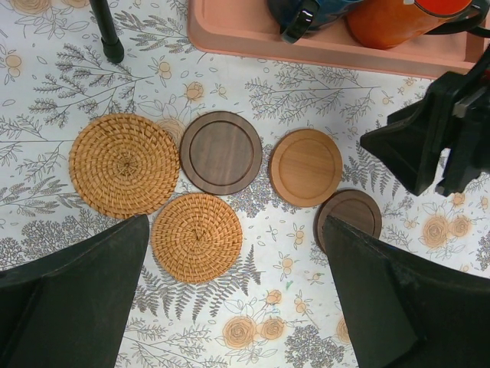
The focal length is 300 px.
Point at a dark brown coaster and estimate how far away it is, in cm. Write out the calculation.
Pixel: (220, 145)
Edge pixels: (220, 111), (220, 194)
Size in pixels = 194 − 111 = 83 px
Physical size ≈ 8.8 cm
Distance from the camera = focal length × physical size ÷ size in pixels = 300 × 8.8 ÷ 83 = 31.8 cm
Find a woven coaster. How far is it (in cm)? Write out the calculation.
Pixel: (123, 156)
Edge pixels: (69, 165), (178, 165)
Size in pixels = 178 − 69 = 109 px
Physical size ≈ 10.7 cm
Distance from the camera = focal length × physical size ÷ size in pixels = 300 × 10.7 ÷ 109 = 29.4 cm
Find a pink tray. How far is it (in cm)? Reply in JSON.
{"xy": [235, 27], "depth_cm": 31.0}
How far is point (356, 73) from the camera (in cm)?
35.7
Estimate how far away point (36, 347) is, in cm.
6.9
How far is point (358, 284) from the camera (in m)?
0.11
